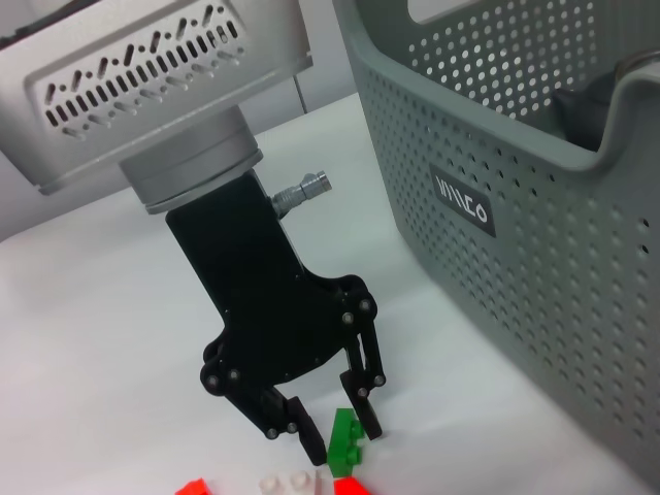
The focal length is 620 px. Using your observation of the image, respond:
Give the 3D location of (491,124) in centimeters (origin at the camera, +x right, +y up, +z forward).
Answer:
(5.8, 4.7, 23.4)

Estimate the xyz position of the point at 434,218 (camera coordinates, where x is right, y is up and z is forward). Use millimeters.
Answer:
(54, 18, 345)

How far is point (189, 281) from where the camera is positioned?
0.494 m

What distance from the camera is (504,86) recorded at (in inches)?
18.71

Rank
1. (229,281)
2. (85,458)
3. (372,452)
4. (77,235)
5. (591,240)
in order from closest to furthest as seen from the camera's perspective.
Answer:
1. (591,240)
2. (229,281)
3. (372,452)
4. (85,458)
5. (77,235)

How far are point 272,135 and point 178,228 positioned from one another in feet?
1.491

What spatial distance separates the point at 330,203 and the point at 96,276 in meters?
0.210

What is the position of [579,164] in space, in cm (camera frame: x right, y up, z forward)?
(7.5, 2.7, 19.6)

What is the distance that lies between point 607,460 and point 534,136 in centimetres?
15.6

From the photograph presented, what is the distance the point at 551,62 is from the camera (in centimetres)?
48.2

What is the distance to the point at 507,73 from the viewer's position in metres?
0.472

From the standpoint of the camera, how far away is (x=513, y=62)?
470 mm

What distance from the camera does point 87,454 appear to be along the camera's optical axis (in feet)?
1.233

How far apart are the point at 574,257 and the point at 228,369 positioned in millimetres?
146

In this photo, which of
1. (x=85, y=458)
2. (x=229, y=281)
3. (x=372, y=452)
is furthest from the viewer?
(x=85, y=458)

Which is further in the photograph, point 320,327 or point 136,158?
point 320,327

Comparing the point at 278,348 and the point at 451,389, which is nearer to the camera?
the point at 278,348

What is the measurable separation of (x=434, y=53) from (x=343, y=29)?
0.119 m

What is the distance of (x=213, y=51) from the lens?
0.201 m

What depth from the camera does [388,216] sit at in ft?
1.599

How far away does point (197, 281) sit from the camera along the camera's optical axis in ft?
1.610

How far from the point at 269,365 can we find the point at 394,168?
165 mm

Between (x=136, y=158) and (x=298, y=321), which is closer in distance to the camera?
(x=136, y=158)
